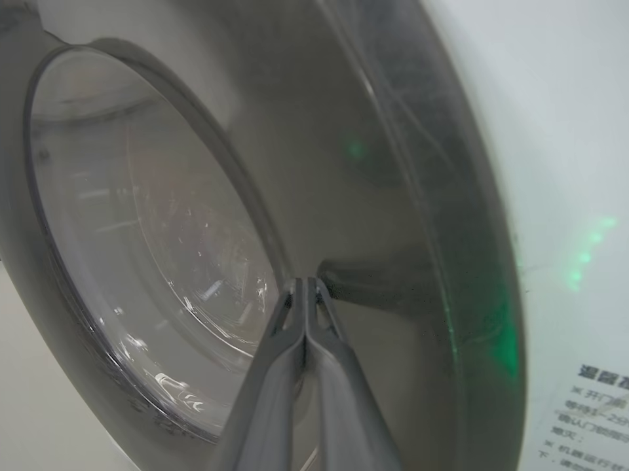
Which sits closer to the camera, pixel (69, 432) or pixel (46, 379), in this frame?
Answer: Pixel (69, 432).
How far apart are pixel (69, 432) and pixel (1, 395) in real space, point to point?
Answer: 206 millimeters.
In this picture, how far from the camera is pixel (0, 446)?
Answer: 551 millimeters.
Quick one: depth of pixel (1, 395)?
Answer: 626 millimeters.
